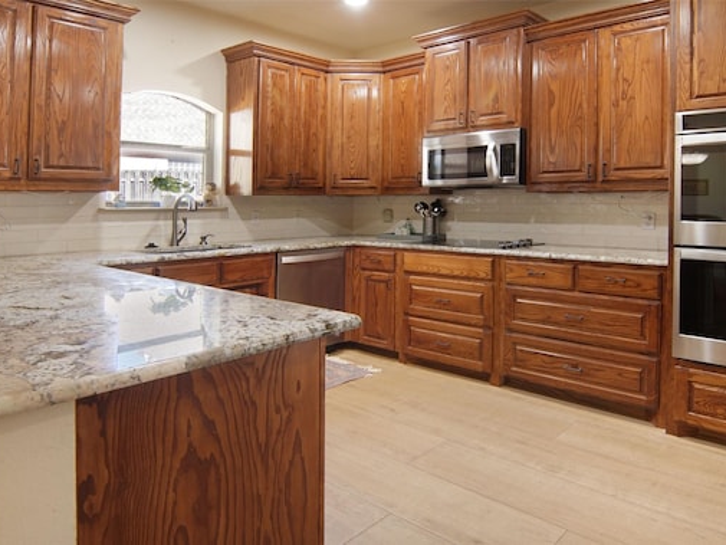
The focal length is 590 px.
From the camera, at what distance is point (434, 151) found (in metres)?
4.41

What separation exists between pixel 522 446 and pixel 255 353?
212cm

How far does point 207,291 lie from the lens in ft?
6.32

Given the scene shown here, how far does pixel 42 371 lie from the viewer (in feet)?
3.31

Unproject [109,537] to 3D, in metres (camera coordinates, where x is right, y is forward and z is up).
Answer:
(-0.45, 1.09, -0.47)

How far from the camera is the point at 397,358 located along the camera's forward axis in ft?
15.1

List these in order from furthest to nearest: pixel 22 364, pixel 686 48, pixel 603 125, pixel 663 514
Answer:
pixel 603 125 > pixel 686 48 > pixel 663 514 > pixel 22 364

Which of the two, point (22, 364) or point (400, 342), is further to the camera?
point (400, 342)

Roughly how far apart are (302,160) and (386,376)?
186 centimetres

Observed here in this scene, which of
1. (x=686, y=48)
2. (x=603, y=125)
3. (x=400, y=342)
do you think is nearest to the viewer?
(x=686, y=48)

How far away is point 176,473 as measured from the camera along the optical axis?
3.93 feet

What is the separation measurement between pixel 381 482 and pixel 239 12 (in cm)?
369

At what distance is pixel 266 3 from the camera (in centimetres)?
445

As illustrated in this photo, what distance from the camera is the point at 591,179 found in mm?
3676

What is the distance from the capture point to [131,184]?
4267mm

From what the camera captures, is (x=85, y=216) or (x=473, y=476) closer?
(x=473, y=476)

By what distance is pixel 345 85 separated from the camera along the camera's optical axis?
16.2 feet

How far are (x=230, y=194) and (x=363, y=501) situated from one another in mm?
2931

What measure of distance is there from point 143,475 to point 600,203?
359 cm

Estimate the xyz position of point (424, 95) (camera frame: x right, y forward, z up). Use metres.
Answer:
(0.48, 4.54, 1.36)

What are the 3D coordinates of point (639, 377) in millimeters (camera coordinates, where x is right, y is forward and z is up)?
(1534, 3223, -583)

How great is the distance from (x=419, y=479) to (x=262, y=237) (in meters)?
2.86

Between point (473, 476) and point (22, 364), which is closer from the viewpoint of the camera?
point (22, 364)
